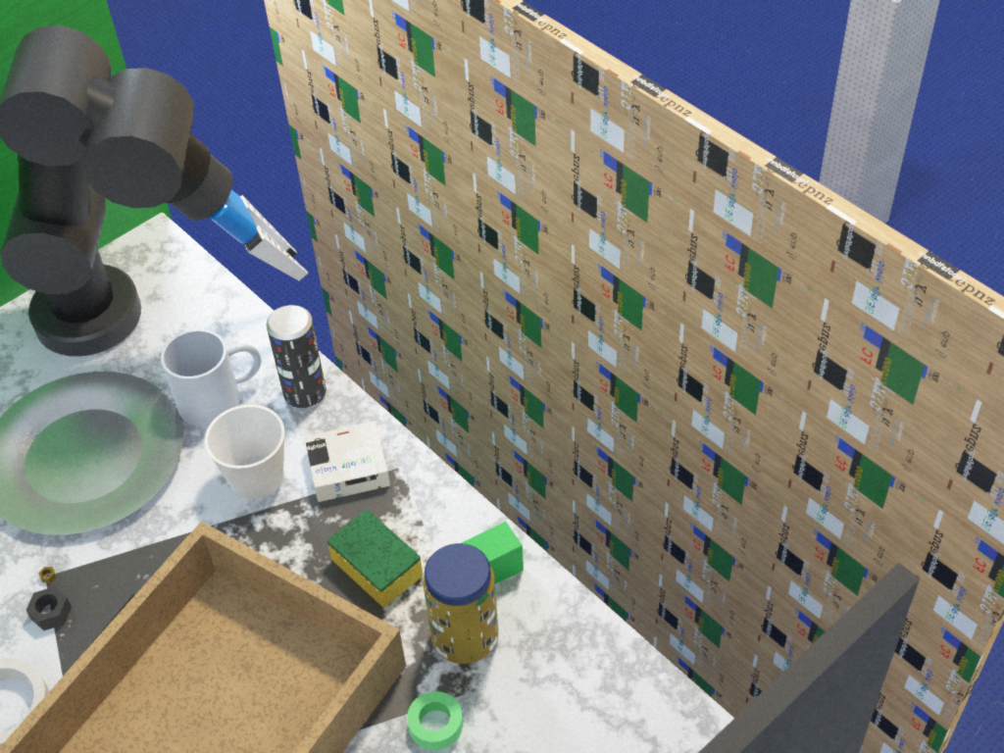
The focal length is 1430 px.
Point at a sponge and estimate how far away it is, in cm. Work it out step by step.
Position in the image: (376, 558)
Edges: (343, 527), (408, 588)
Size in the image = sqrt((408 - 343)^2 + (588 - 527)^2) = 89 px
Physical size ≈ 9.8 cm
Depth = focal length * physical size / size in the image = 1430 * 9.8 / 89 = 157.5 cm
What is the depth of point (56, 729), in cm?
142.6
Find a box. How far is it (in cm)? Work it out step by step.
Position in the image: (346, 461)
Edges: (311, 469), (382, 453)
Size in the image = sqrt((382 - 311)^2 + (469 - 453)^2) = 73 px
Physical size ≈ 8.3 cm
Depth = focal length * physical size / size in the image = 1430 * 8.3 / 73 = 162.6 cm
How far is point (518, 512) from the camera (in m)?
2.217
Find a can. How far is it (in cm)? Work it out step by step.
Position in the image: (296, 356)
Edges: (274, 362), (318, 351)
Size in the image = sqrt((318 - 274)^2 + (362 - 351)^2) = 45 px
Physical size ≈ 5.2 cm
Depth = focal length * physical size / size in the image = 1430 * 5.2 / 45 = 165.2 cm
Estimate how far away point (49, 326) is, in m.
1.782
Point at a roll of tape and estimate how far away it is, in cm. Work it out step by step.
Position in the image: (439, 735)
Edges: (408, 725), (461, 716)
Size in the image = sqrt((461 - 408)^2 + (725 - 716)^2) = 54 px
Physical size ≈ 5.4 cm
Depth = focal length * physical size / size in the image = 1430 * 5.4 / 54 = 143.0 cm
